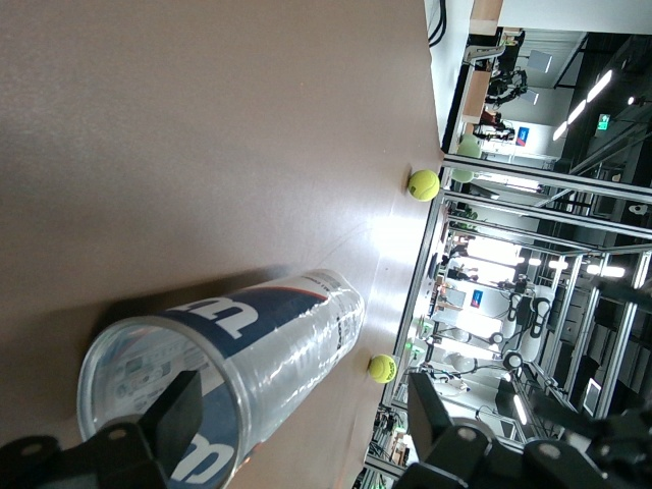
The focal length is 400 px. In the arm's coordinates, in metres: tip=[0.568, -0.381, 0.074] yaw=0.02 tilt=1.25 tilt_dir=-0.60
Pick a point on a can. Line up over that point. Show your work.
Can: at (261, 343)
Going straight down, the gripper lands at: (275, 387)
Offset right in the picture ~ 0.009 m, after correcting for the viewing angle (in raw pixels, the point is left of the landing spot)
Offset up in the picture ~ 0.015 m
Picture right, in the arm's axes = (cos(yaw), sin(yaw)) = (cos(0.02), sin(0.02)) = (1.000, 0.020)
Picture up, in the arm's axes = (-sin(yaw), cos(yaw)) = (-0.020, 1.000)
Move = offset right * picture right + offset up * picture up = 0.009 * (1.000, 0.020) + 0.015 * (-0.020, 1.000) = (0.009, 0.015) m
New position = tip + move = (0.568, -0.381) + (0.009, 0.015) = (0.577, -0.366) m
Distance to move = sqrt(0.009**2 + 0.015**2) = 0.017 m
Lined up before the move (within 0.02 m)? 0.017 < 0.02, so yes
